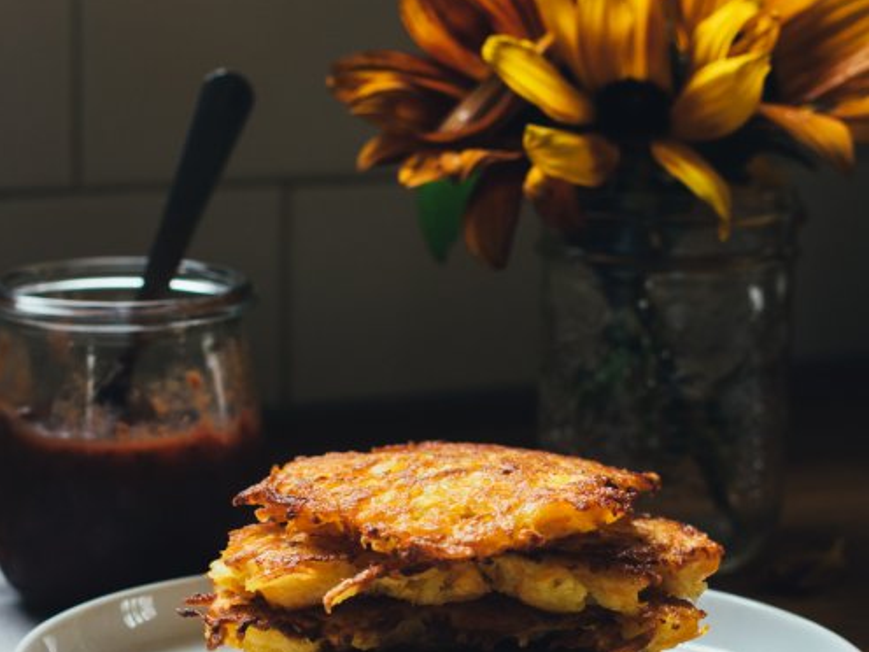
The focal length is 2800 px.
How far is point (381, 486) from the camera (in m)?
0.623
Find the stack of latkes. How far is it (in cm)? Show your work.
Position in the image: (444, 610)
Edge pixels: (207, 642), (717, 563)
Span in pixels = sqrt((717 - 207)**2 + (642 - 563)**2) = 516 px
Physical span ~ 11.2 cm
Distance = focal length * physical span / span in pixels = 2800 * 11.2 / 516 = 60.8 cm
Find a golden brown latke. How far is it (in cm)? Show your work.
Position in the image: (437, 630)
Edge pixels: (205, 630), (696, 626)
Span in pixels = sqrt((696 - 205)**2 + (630 - 626)**2) = 491 px
Physical span ~ 10.6 cm
Distance = focal length * physical span / span in pixels = 2800 * 10.6 / 491 = 60.4 cm
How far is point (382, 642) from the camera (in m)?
0.609
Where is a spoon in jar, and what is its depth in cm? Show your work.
Position in the image: (186, 202)
Edge pixels: (109, 402), (235, 72)
Span in pixels = sqrt((235 - 109)**2 + (402 - 72)**2) = 353 px
Physical span ~ 9.3 cm
Distance = focal length * physical span / span in pixels = 2800 * 9.3 / 353 = 73.8 cm
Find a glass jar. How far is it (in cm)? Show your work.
Position in the image: (677, 354)
Edge pixels: (645, 197), (729, 568)
Span in pixels = sqrt((729 - 645)**2 + (568 - 197)**2) = 380 px
Physical span ~ 10.5 cm
Distance = focal length * physical span / span in pixels = 2800 * 10.5 / 380 = 77.4 cm
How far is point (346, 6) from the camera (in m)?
0.928
